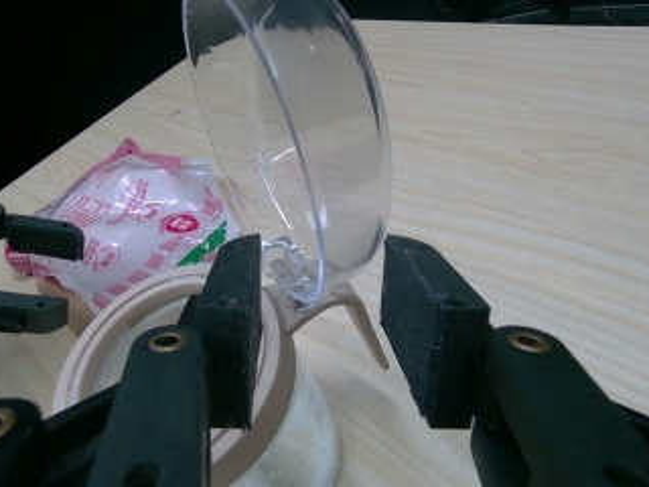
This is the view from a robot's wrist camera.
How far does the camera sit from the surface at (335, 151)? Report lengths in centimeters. ~8.2 centimeters
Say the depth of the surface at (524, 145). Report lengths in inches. ~12.0 inches
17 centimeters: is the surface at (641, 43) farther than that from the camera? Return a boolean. true
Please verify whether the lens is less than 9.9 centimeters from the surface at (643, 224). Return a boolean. false
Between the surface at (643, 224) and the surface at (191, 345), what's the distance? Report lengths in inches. ~10.1 inches
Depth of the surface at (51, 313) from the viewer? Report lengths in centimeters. ~19.8 centimeters
